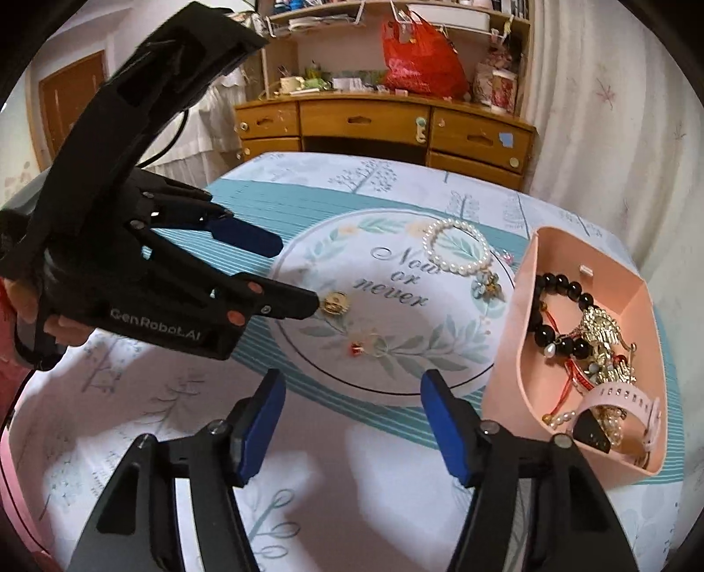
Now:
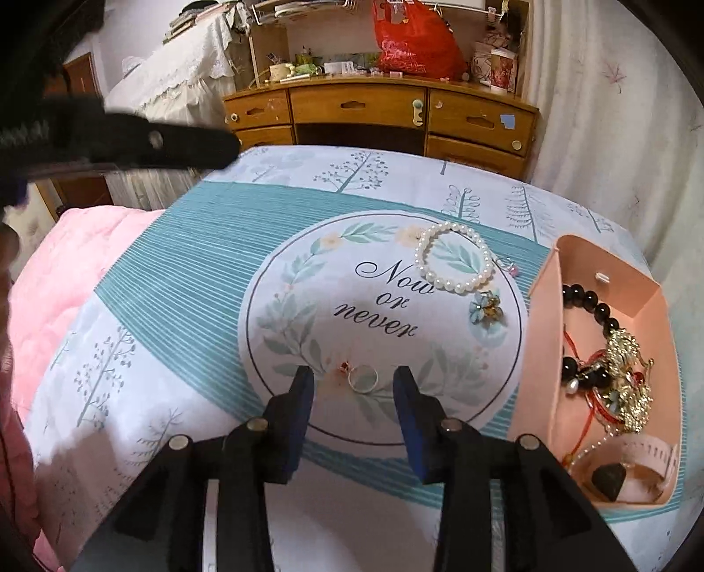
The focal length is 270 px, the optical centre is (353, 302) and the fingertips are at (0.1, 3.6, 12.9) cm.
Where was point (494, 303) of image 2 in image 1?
[493, 281]
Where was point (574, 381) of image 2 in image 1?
[551, 346]
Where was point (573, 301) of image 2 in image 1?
[557, 287]
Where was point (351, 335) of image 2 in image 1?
[369, 304]
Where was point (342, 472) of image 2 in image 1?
[363, 419]
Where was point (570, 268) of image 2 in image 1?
[552, 259]
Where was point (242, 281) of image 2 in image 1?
[268, 260]
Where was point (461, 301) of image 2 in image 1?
[464, 280]
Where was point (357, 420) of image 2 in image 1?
[377, 373]
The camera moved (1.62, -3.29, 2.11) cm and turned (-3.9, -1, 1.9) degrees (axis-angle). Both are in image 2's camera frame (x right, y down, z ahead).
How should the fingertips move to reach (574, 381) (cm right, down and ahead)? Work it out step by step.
Same point in image 1: (551, 346)
Lens distortion: too large to triangulate
Depth ~ 11.5 cm
Right of the camera ~ 13.2 cm
Down from the camera ~ 4.7 cm
From the fingertips = (right, down, depth) - fingertips = (13.2, 4.7, 11.5) - (0.1, 3.6, 12.9) = (13.1, 1.1, -1.4) cm
If I closed now, would that point be between the fingertips? no
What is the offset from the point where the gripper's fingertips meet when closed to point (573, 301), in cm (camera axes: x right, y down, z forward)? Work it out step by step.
Same point in image 1: (557, 287)
Lens distortion: too large to triangulate
Depth ~ 16.1 cm
Right of the camera ~ 17.5 cm
Down from the camera ~ -0.1 cm
From the fingertips = (right, down, depth) - fingertips = (17.5, -0.1, 16.1) - (0.1, 3.6, 12.9) = (17.4, -3.7, 3.2) cm
If I closed now, would that point be between the fingertips? no
